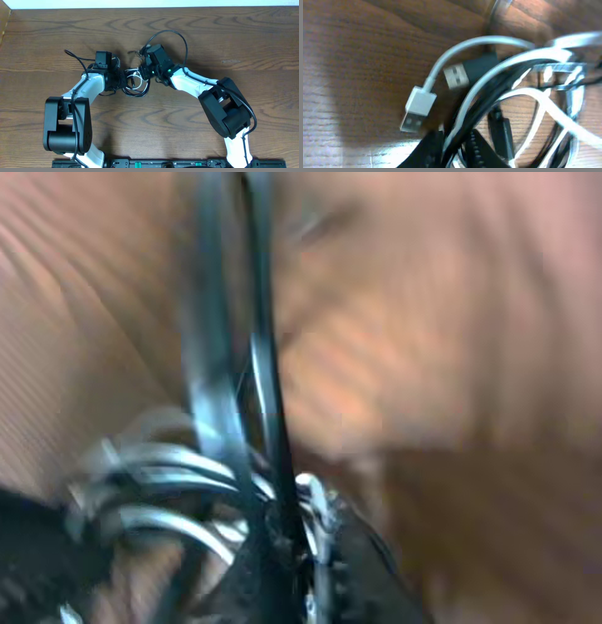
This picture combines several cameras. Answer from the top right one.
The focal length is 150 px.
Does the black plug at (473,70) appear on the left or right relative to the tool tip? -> Right
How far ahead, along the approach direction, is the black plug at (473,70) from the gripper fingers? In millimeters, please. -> 20 millimeters
